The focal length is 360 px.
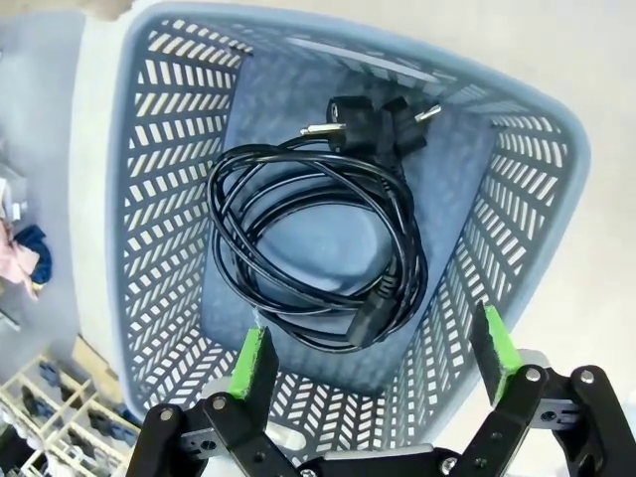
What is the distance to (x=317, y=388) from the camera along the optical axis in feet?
1.127

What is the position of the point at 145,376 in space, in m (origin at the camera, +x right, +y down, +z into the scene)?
(-0.149, 0.114, 0.272)

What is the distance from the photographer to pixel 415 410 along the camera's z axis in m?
0.231

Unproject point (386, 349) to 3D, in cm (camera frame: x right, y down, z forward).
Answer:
(6.2, 9.7, 32.0)

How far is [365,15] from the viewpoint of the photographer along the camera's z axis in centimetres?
22.3

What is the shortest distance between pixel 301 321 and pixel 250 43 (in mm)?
237

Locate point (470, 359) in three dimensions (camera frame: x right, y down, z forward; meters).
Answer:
(0.081, 0.062, 0.176)

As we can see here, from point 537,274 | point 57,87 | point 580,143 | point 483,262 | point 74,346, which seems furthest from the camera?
point 74,346

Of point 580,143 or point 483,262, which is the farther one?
point 483,262

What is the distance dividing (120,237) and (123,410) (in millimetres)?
2590

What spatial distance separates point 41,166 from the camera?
1545 millimetres

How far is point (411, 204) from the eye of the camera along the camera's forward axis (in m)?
0.233

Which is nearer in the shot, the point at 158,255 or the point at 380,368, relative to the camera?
the point at 158,255

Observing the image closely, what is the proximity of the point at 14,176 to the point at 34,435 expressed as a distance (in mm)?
1639

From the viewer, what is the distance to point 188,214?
10.50 inches

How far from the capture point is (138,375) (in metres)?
0.261

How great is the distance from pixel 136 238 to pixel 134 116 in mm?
79

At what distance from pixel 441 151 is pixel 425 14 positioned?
4.04 inches

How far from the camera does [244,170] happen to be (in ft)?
0.899

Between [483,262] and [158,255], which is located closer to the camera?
[483,262]

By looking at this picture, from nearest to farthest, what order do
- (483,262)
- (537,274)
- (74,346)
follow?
(537,274)
(483,262)
(74,346)

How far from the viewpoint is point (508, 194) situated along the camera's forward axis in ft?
0.626

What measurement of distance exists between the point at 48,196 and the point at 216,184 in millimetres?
1991
